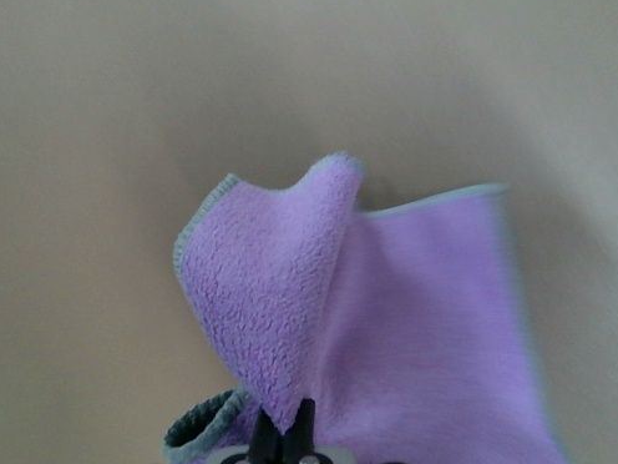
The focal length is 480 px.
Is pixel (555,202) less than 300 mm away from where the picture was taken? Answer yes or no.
yes
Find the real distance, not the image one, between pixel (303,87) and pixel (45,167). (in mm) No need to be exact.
232 mm
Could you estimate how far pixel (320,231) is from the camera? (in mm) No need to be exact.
164 mm
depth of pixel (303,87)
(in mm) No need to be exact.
307 mm
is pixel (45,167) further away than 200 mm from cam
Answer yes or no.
yes
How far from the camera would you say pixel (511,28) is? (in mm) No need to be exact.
259 mm
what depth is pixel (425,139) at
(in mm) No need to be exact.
278 mm
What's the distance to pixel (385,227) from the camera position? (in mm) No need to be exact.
251 mm
